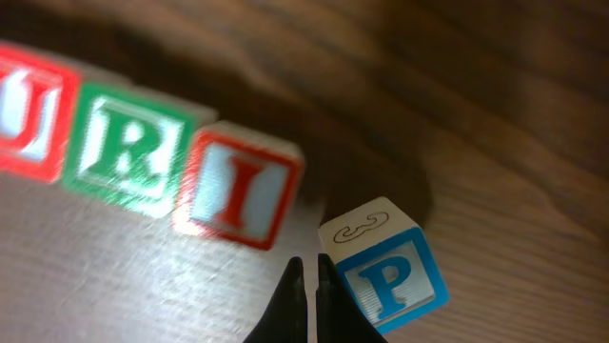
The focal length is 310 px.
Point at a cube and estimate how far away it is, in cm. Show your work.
Position in the image: (373, 238)
Edge pixels: (358, 208), (411, 318)
Apparent size = √((411 − 358)² + (318 − 208)²) = 122 px
Actual size ≈ 4.1 cm
Depth = focal length × actual size / apparent size = 310 × 4.1 / 122 = 10.4 cm
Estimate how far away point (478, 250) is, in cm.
13.0
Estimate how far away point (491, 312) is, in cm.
13.6
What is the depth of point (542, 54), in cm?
11.5
